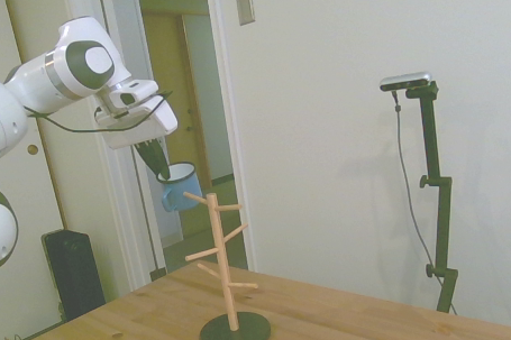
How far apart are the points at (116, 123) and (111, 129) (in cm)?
2.5
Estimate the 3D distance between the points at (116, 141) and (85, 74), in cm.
21.9
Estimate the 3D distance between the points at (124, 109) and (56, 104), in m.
0.126
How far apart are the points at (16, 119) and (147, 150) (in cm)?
35.4
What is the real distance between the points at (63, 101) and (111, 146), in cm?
18.9
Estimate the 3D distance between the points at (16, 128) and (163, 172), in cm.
38.3
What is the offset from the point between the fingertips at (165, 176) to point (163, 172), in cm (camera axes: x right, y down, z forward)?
-0.1, -0.8, -1.9
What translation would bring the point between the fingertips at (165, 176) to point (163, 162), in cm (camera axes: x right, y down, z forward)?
0.0, -3.0, -2.1
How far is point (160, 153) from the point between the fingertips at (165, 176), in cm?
5.8
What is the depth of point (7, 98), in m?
0.595
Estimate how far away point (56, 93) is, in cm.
78.1
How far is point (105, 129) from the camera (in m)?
0.958
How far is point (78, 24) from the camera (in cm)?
80.6
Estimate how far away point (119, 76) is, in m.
0.861
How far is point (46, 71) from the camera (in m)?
0.761
